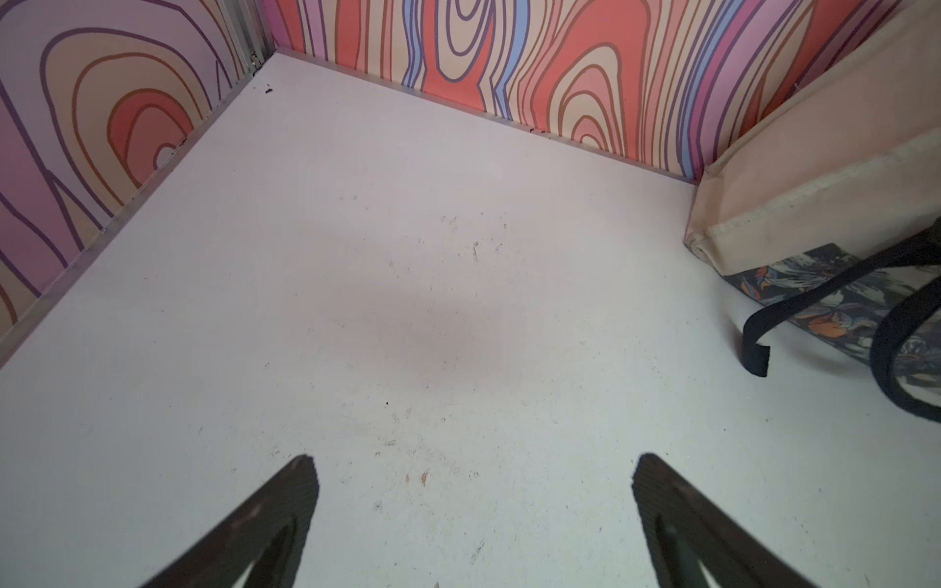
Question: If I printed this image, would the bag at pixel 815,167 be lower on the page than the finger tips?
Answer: No.

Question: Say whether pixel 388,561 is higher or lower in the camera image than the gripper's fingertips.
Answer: Lower.

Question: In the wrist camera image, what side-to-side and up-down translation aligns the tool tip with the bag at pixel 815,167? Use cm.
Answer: 32.3 centimetres to the right / 4.5 centimetres up.

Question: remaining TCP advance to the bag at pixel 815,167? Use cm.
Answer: 26.0 centimetres.

